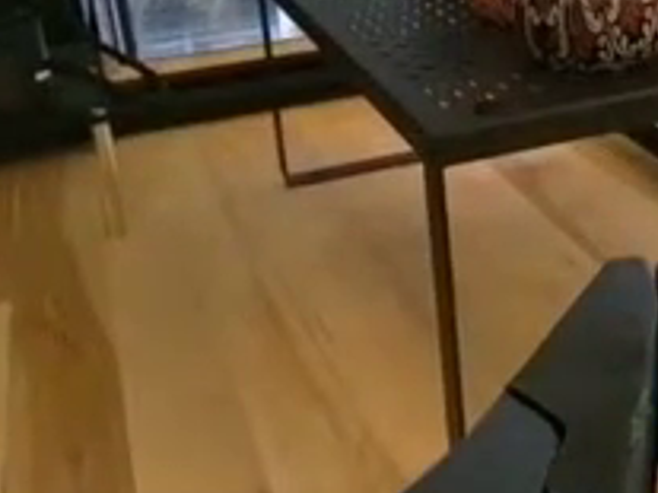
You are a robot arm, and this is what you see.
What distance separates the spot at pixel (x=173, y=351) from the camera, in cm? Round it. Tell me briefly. Close to 49 cm.
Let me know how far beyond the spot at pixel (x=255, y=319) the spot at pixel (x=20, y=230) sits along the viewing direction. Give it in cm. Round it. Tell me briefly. 13 cm more distance.
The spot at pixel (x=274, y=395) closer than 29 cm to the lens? No
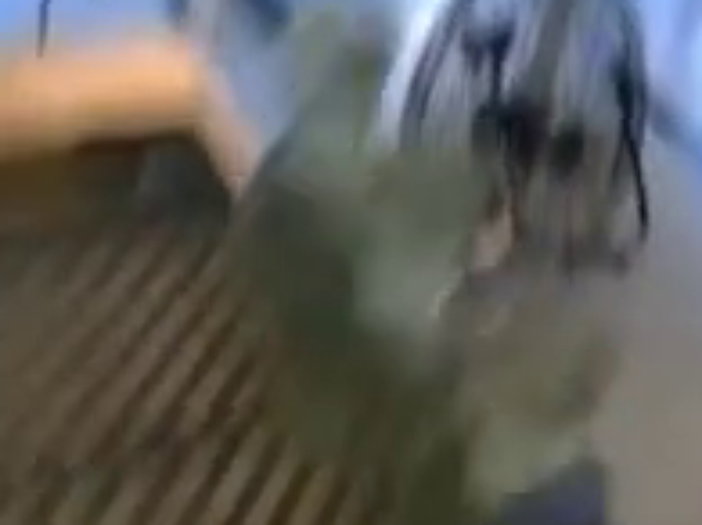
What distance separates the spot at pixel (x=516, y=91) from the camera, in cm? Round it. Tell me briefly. Close to 179 cm.
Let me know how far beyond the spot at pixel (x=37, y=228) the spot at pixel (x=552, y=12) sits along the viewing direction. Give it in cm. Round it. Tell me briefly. 114 cm more distance.
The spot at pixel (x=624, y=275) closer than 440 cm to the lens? Yes
